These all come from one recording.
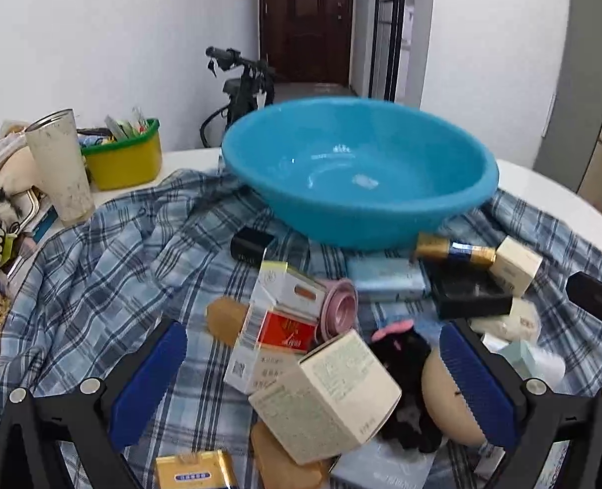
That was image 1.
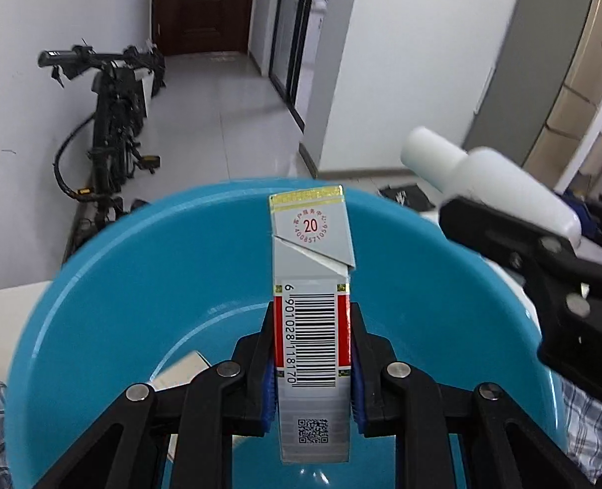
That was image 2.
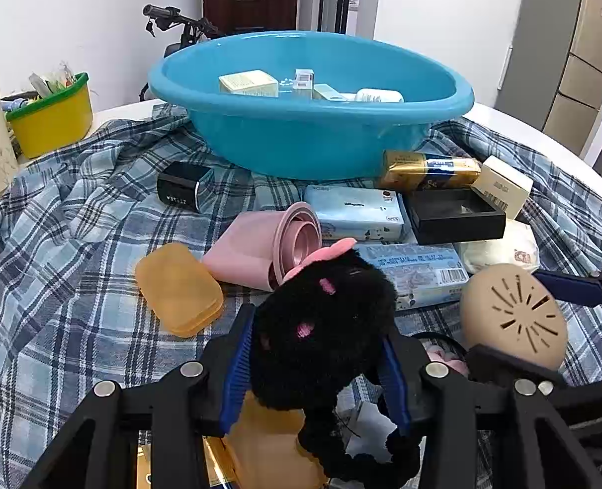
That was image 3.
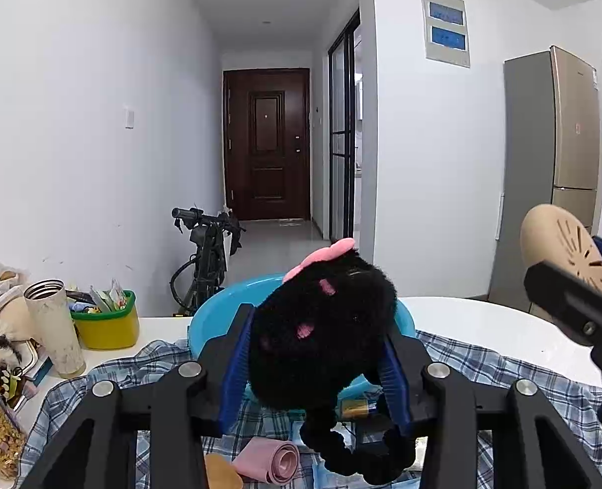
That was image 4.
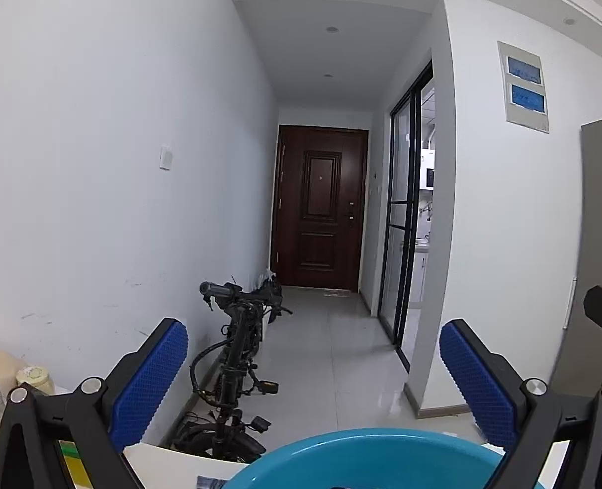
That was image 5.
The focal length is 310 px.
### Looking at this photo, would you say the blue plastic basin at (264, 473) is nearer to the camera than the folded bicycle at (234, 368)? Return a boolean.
true

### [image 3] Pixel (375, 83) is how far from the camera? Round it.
about 0.38m

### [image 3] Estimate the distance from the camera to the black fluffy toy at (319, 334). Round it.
about 0.09m

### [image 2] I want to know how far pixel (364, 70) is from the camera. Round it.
about 1.17m

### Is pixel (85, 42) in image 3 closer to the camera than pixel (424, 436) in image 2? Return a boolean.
false

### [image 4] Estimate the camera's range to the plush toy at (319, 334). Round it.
about 0.09m

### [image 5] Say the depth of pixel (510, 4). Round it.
about 1.06m

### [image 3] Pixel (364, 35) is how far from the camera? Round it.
about 1.36m

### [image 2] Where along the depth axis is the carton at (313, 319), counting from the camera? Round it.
about 0.08m

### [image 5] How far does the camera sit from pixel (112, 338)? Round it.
about 0.79m

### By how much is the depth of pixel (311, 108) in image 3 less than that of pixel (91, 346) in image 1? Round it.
0.06m

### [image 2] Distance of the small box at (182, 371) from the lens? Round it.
about 0.21m

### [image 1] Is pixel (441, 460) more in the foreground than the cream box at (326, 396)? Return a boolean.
false

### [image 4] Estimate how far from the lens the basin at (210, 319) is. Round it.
about 0.47m

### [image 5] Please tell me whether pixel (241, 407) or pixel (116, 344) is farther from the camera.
pixel (241, 407)

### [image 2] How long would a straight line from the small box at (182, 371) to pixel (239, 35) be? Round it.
about 3.86m

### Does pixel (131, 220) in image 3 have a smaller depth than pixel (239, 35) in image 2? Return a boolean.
true

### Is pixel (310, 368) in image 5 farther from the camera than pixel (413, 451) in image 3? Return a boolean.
true

